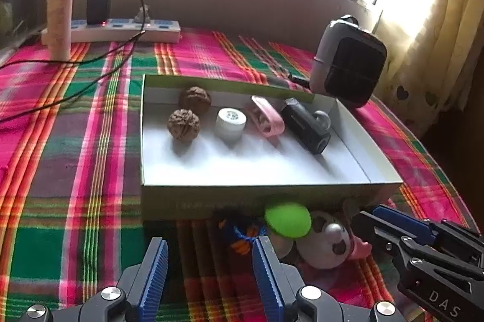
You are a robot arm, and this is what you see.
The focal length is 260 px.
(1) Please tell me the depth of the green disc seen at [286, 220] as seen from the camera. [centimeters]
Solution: Depth: 15.4 cm.
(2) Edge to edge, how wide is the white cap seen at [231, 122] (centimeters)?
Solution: Close to 2.7 cm.
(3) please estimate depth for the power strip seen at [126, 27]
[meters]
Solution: Close to 0.373 m.
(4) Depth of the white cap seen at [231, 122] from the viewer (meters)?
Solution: Estimated at 0.230 m.
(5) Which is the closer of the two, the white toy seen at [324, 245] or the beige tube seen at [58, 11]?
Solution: The white toy is in front.
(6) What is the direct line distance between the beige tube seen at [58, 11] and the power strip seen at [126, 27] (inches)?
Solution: Just about 5.6 in.
